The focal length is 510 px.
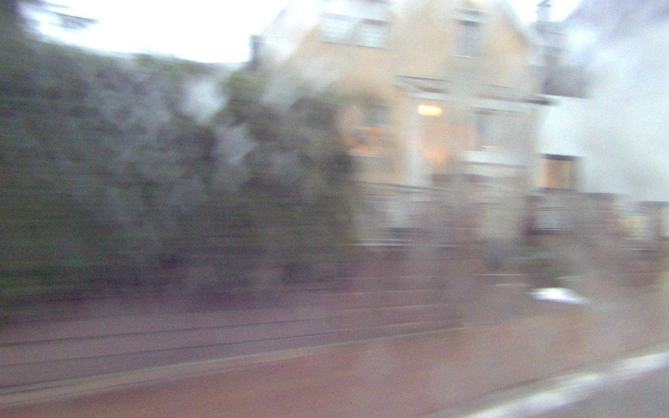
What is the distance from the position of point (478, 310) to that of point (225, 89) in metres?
4.82

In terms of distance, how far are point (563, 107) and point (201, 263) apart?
1316cm

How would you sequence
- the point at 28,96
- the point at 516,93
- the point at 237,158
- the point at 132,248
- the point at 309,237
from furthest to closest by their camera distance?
the point at 516,93
the point at 309,237
the point at 237,158
the point at 132,248
the point at 28,96

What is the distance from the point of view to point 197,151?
13.1 ft

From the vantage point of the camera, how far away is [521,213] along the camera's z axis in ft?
44.4

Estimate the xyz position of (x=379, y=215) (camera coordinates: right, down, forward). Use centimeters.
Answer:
(48, 7, 564)

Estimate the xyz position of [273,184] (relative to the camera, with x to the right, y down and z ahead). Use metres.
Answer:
(-0.54, -0.20, 4.44)

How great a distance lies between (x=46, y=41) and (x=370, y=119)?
9.88ft

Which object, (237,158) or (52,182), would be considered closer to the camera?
(52,182)

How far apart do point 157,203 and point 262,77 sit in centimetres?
160

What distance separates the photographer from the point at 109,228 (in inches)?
140

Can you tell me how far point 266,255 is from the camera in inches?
175

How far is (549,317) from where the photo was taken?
6.92 meters

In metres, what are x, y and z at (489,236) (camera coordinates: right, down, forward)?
(3.26, 0.56, 11.05)

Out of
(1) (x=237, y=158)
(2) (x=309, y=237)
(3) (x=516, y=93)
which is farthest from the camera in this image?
(3) (x=516, y=93)

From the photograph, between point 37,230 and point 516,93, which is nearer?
point 37,230

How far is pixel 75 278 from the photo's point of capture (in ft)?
11.3

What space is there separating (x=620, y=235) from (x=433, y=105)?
228 inches

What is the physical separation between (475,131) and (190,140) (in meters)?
11.3

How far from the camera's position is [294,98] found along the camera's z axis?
187 inches

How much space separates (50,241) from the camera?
331cm

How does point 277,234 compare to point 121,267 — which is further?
point 277,234

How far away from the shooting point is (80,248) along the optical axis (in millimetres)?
3415
